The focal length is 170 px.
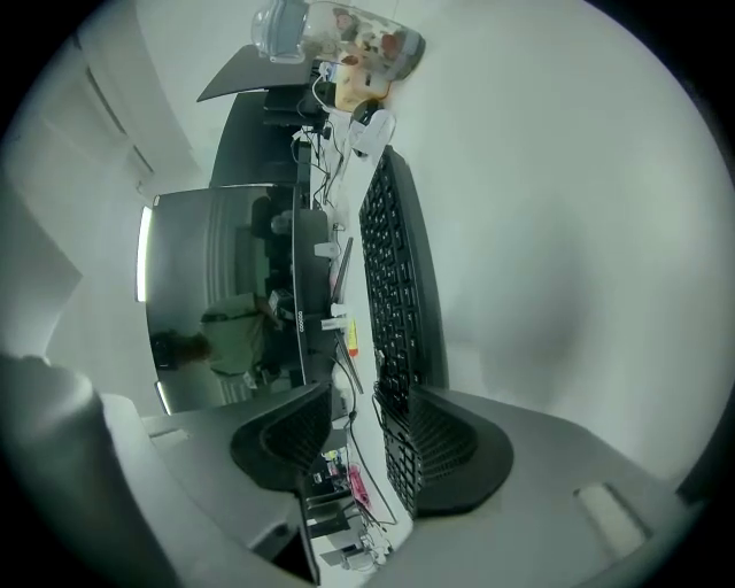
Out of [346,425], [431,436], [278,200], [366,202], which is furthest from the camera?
[346,425]

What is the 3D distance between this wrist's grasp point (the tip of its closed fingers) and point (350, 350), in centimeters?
27.1

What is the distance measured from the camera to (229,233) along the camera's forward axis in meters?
0.30

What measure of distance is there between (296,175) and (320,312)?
61.6 cm

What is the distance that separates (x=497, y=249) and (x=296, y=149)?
92.4cm

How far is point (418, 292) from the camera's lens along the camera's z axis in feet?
0.44

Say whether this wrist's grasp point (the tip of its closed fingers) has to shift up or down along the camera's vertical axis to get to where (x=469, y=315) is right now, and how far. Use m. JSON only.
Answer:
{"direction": "up", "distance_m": 0.039}

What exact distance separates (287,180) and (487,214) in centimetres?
79.3

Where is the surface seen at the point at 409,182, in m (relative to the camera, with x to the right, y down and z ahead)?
(0.043, -0.121, 0.159)

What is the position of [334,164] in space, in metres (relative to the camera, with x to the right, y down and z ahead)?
(-0.099, -0.392, 0.433)

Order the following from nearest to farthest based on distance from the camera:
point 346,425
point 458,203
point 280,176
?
1. point 458,203
2. point 346,425
3. point 280,176

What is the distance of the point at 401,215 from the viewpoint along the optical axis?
141mm

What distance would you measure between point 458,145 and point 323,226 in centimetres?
44.4

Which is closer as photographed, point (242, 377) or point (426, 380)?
point (426, 380)

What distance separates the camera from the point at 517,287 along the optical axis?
0.285 feet

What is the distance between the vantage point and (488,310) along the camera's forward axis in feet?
0.35

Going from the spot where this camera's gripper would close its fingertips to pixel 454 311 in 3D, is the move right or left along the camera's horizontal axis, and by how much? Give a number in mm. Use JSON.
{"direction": "right", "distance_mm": 79}

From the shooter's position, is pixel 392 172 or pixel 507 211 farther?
pixel 392 172

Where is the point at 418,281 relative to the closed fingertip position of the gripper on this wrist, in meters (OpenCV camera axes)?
(0.047, -0.065, 0.028)

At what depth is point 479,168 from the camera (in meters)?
0.09

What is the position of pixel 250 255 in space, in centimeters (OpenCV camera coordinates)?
(-24.7, -8.8, 31.8)

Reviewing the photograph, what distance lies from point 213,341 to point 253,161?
0.73m

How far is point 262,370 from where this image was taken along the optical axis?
0.32 meters

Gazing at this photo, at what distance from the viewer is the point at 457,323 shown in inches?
5.24

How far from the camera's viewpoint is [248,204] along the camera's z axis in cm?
31.2

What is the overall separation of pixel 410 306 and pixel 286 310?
0.30 metres
